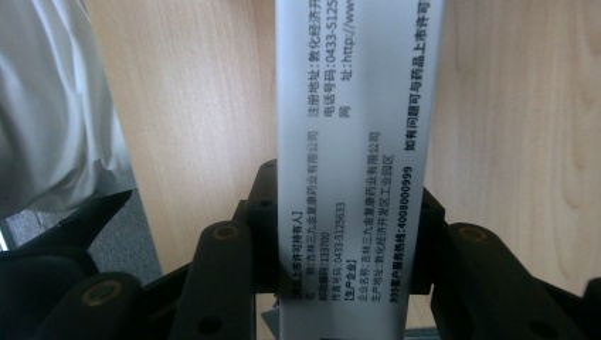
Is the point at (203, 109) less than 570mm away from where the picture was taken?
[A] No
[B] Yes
B
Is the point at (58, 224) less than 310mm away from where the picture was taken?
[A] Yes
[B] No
B
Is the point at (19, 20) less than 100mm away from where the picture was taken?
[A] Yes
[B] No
B
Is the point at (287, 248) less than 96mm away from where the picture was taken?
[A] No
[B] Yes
B
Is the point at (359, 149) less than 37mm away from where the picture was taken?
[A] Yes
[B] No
B
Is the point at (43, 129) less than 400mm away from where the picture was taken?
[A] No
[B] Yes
B
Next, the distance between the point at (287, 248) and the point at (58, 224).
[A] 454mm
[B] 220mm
A
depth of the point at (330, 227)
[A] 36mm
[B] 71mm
B
